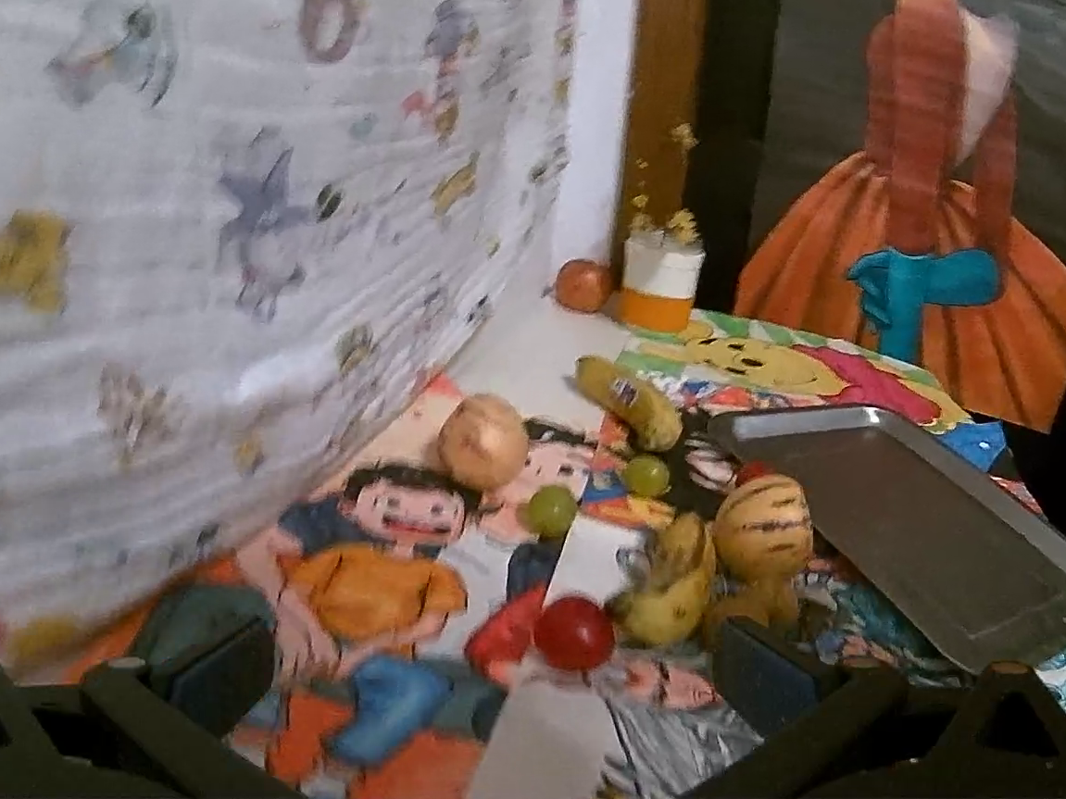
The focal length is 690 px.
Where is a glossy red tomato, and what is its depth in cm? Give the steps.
Position in the image: (572, 630)
Edge pixels: (540, 656), (608, 615)
Apparent size = sqrt((608 - 540)**2 + (656 - 615)**2) = 79 px
Actual size ~ 3.0 cm
Depth = focal length * actual size / apparent size = 690 * 3.0 / 79 = 26.2 cm
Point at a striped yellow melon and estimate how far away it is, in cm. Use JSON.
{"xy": [762, 529], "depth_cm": 30.5}
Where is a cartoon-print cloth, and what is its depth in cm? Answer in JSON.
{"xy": [376, 601], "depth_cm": 28.6}
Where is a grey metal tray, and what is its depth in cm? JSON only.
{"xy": [922, 527], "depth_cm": 38.7}
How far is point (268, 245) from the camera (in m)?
0.24
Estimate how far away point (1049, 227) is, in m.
0.73
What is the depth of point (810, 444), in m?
0.49
